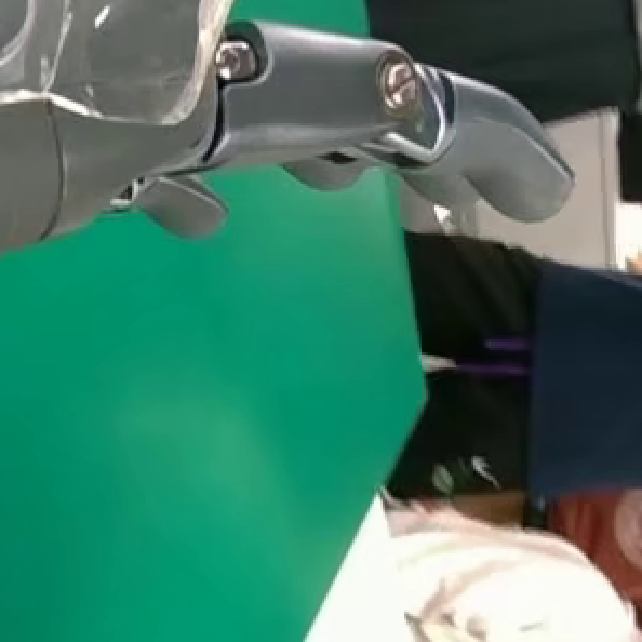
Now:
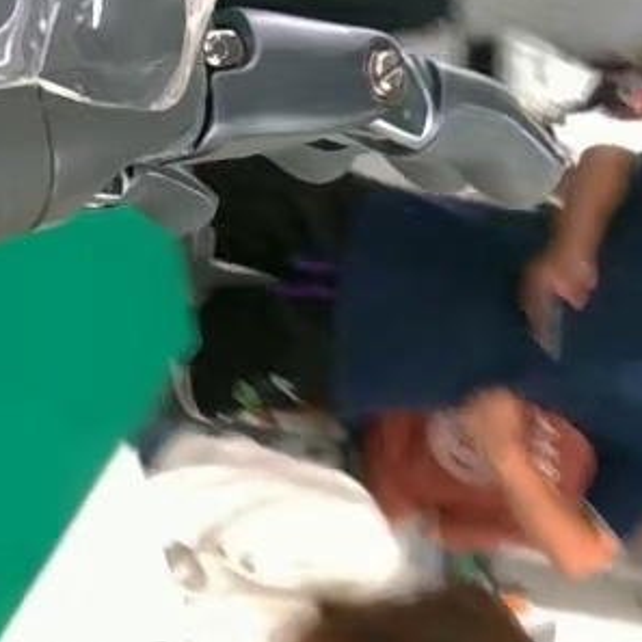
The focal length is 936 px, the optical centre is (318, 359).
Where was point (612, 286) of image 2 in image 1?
out of view
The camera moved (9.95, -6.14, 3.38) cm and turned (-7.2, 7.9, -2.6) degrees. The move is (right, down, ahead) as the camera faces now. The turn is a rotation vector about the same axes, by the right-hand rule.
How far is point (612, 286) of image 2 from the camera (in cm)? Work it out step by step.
Match in image 1: out of view, so can't triangulate
Depth ~ 136.4 cm
